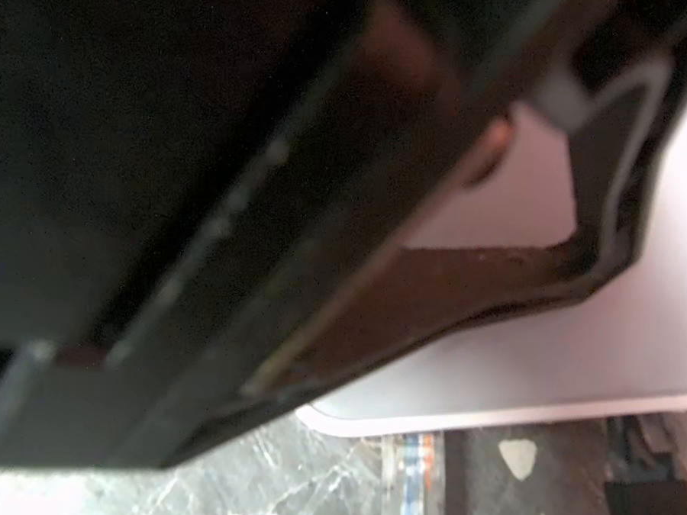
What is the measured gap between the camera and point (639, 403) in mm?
83

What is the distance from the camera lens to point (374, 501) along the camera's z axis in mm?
106

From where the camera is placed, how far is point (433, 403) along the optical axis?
0.087 m

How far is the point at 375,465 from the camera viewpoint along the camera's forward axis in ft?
0.356

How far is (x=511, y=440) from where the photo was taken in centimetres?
11.2

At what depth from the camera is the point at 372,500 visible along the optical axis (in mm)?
106

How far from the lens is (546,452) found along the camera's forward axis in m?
0.111
